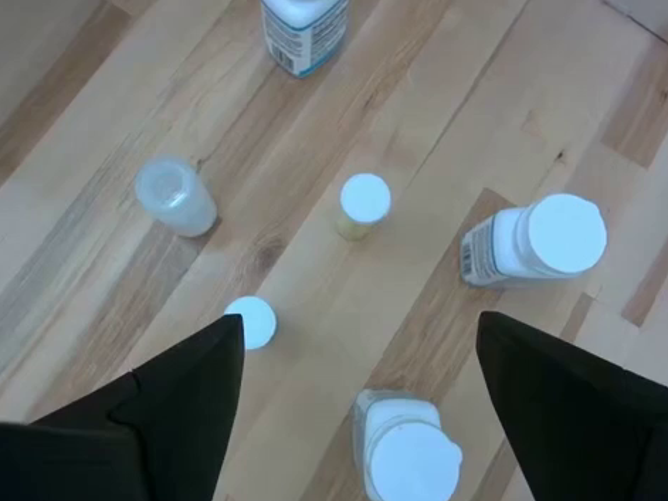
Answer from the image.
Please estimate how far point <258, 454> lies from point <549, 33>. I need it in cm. 35 cm.
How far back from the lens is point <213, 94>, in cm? 31 cm.
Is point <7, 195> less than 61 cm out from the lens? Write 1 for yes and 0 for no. 1
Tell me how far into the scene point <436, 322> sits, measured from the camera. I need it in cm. 29 cm.
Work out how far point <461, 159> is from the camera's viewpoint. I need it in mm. 315 mm.
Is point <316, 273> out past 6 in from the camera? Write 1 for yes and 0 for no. 1
